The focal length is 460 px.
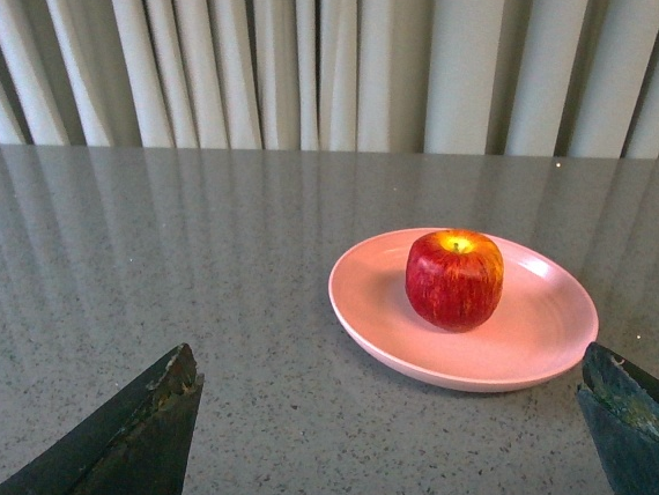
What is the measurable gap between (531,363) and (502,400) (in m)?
0.04

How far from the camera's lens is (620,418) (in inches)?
3.29

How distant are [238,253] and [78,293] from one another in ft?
0.46

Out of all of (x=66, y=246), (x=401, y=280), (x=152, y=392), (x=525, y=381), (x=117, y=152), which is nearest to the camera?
(x=152, y=392)

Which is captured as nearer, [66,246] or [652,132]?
[66,246]

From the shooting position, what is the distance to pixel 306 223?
0.51 m

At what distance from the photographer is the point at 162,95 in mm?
704

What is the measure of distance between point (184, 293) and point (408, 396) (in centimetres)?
20.4

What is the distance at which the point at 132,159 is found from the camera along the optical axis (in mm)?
694

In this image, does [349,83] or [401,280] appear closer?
[401,280]

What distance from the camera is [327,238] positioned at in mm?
474

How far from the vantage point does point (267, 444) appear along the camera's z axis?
0.836 feet

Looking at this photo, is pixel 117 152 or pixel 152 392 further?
pixel 117 152

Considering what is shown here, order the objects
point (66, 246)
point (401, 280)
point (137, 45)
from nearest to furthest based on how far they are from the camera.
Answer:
point (401, 280), point (66, 246), point (137, 45)

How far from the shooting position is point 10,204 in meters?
0.55

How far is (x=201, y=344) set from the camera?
1.082 feet

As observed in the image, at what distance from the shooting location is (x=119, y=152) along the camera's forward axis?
0.73 meters

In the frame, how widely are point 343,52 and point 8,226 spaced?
1.533 ft

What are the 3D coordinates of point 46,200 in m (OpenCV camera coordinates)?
(-0.339, -0.056, 0.557)

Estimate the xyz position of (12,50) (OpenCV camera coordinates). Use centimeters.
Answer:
(-45.5, -28.3, 66.9)

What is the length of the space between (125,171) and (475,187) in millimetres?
481

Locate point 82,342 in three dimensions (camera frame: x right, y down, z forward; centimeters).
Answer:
(-17.6, 6.8, 33.1)

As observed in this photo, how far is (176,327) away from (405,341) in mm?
169
